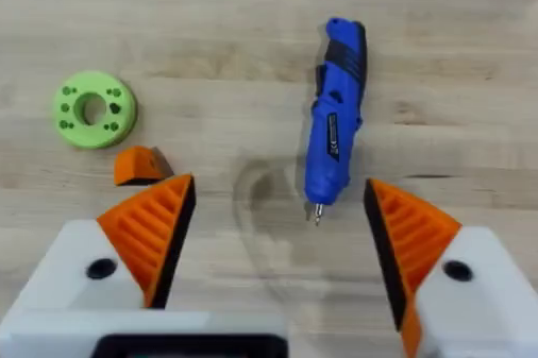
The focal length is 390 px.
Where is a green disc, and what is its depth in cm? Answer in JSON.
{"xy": [90, 83], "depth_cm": 43.7}
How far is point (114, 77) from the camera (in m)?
0.457
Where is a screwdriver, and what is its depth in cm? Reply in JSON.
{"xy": [341, 71], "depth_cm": 41.3}
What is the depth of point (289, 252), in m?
0.440
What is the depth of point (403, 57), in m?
0.450
